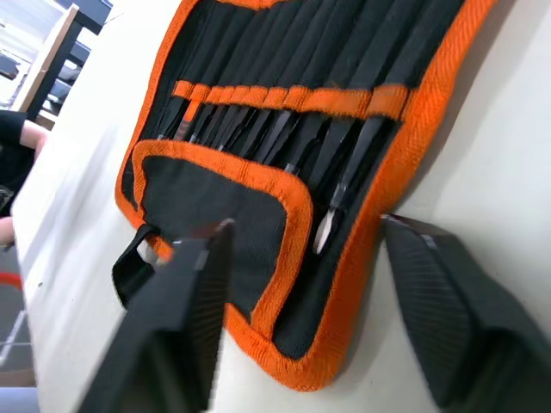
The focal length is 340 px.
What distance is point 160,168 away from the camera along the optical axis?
20.7cm

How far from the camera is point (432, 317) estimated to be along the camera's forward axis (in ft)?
0.224

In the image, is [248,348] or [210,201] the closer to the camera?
[248,348]

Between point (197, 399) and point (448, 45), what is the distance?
0.368 ft

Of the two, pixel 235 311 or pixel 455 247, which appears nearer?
pixel 455 247

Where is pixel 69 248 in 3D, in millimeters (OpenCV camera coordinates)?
(-197, 43, 320)

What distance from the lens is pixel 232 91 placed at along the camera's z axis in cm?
18.3

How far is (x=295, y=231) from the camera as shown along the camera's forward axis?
0.370ft

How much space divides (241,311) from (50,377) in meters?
0.220

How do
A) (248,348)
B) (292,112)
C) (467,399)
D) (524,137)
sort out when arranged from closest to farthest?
(467,399), (524,137), (248,348), (292,112)

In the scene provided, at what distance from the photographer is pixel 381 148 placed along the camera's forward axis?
0.104 m

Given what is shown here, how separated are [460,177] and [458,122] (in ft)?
0.057

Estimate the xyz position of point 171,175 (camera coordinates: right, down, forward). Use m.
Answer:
(-0.060, -0.015, 0.194)

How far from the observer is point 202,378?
64 mm

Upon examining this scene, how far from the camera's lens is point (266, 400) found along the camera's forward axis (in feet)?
0.375

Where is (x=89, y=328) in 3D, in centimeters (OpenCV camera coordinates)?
(-13.0, 8.7, 23.3)

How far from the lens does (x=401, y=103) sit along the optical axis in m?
0.102

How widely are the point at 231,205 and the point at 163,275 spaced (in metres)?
0.082

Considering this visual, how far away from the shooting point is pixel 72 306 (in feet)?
0.864

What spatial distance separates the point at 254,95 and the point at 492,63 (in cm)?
10.0

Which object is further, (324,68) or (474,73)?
(324,68)

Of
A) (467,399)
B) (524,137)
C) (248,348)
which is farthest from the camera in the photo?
(248,348)

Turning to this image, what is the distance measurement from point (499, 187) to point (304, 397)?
0.084 m
